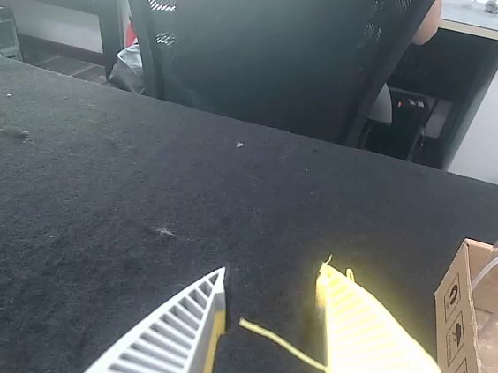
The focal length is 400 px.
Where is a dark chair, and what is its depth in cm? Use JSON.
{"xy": [265, 53], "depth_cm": 64.4}
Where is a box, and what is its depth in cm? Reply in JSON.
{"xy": [459, 308], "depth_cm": 23.6}
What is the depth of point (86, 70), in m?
1.961
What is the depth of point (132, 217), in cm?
31.0
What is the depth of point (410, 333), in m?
0.258
